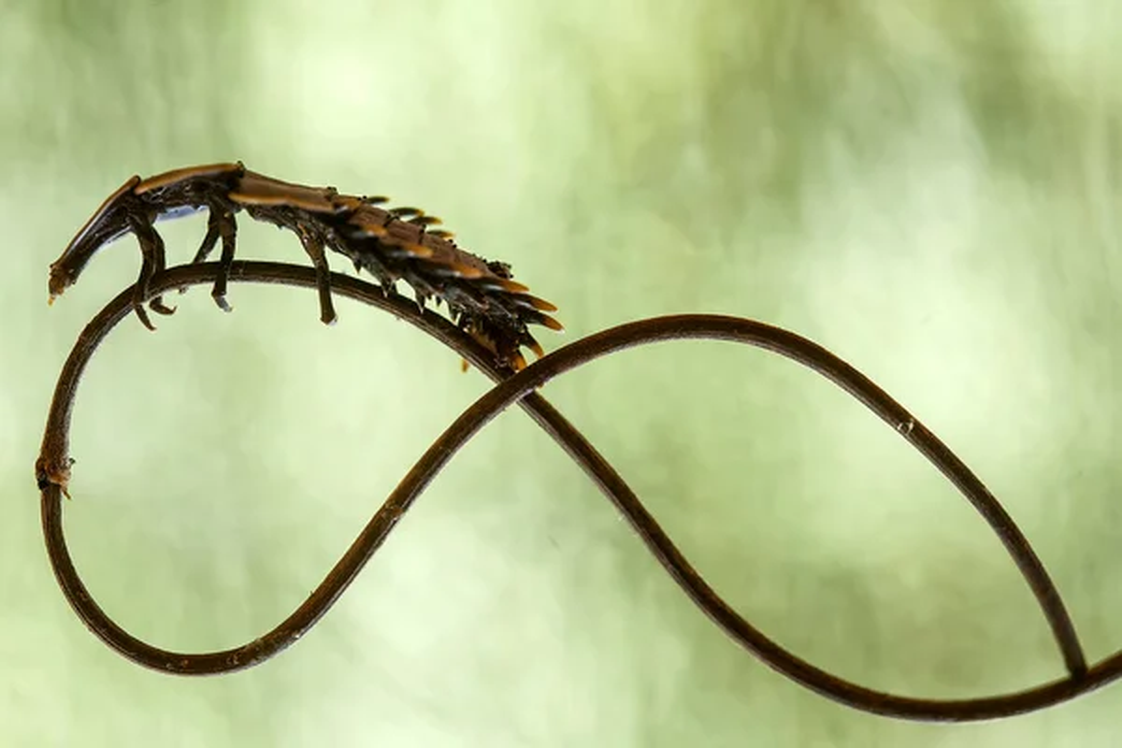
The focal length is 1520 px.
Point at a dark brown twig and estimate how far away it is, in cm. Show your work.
Position in the image: (593, 464)
Endpoints: (55, 419), (1117, 659)
Apparent size = √((1117 − 55)² + (659 − 419)²) = 1089 px
True size ≈ 10.4 cm
Depth = focal length × true size ÷ apparent size = 1520 × 10.4 ÷ 1089 = 14.5 cm
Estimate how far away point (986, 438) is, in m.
0.194
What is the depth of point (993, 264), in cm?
19.7
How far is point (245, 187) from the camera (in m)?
0.146
